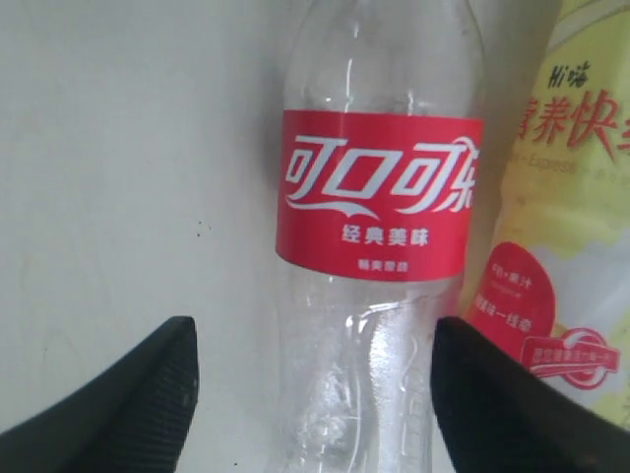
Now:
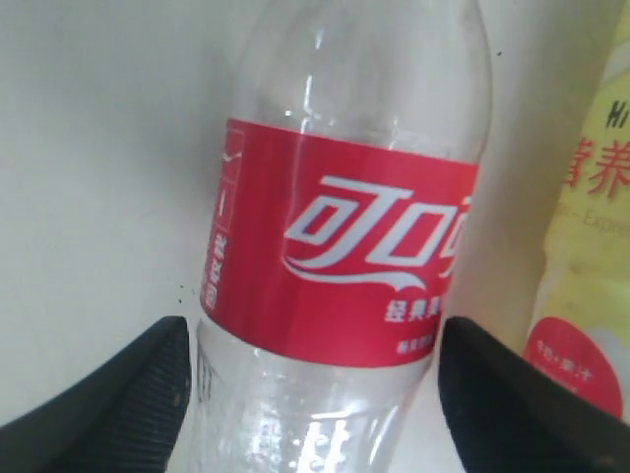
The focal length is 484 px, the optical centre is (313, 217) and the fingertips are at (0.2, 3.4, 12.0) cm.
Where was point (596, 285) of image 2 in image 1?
[536, 212]
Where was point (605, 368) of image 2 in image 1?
[543, 276]
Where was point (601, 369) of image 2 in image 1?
[540, 277]
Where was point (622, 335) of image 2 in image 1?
[556, 249]
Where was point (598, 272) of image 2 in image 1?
[539, 202]
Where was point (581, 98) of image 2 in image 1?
[531, 67]
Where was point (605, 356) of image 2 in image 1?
[543, 267]
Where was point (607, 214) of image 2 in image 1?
[546, 155]
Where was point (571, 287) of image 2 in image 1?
[518, 216]
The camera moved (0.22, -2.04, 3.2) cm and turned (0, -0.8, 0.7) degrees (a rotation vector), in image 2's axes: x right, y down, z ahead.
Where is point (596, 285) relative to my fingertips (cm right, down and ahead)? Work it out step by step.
Match in image 1: (536, 212)
Lens distortion: small
With the camera's turn undone = (536, 212) rotated by (0, 0.8, -0.7) degrees = (544, 209)
Parallax in y = 209 − 285 = -76 px
Pixels from centre = 209 − 217 = -8 px
Depth = (focal length × move down − pixels from centre × move ahead) ÷ parallax = (484 × (-2.04) − (-8) × 3.2) ÷ (-76) = (-987.36 − (-25.6)) ÷ (-76) = -961.76 ÷ (-76) = 12.7 cm
Right of the camera = (x − centre x) × depth ÷ focal length = (596 − 313) × 12.7 ÷ 484 = 7.4 cm
Down from the camera = (y − centre y) × depth ÷ focal length = (285 − 217) × 12.7 ÷ 484 = 1.8 cm
From the fingertips = (right, down, depth) − fingertips = (7.4, 1.8, 12.7) − (0.2, 3.4, 12.0) = (7.2, -1.6, 0.7) cm
If I closed now, would that point be between the fingertips? no
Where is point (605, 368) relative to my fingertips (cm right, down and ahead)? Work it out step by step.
Match in image 1: (543, 276)
Lens distortion: small
With the camera's turn undone = (543, 276) rotated by (0, 0.8, -0.7) degrees = (552, 274)
Parallax in y = 274 − 368 = -94 px
Pixels from centre = 274 − 217 = 57 px
Depth = (focal length × move down − pixels from centre × move ahead) ÷ parallax = (484 × (-2.04) − 57 × 3.2) ÷ (-94) = (-987.36 − 182.4) ÷ (-94) = -1169.76 ÷ (-94) = 12.4 cm
Right of the camera = (x − centre x) × depth ÷ focal length = (605 − 313) × 12.4 ÷ 484 = 7.5 cm
Down from the camera = (y − centre y) × depth ÷ focal length = (368 − 217) × 12.4 ÷ 484 = 3.9 cm
From the fingertips = (right, down, depth) − fingertips = (7.5, 3.9, 12.4) − (0.2, 3.4, 12.0) = (7.3, 0.5, 0.4) cm
If I closed now, would that point be between the fingertips? no
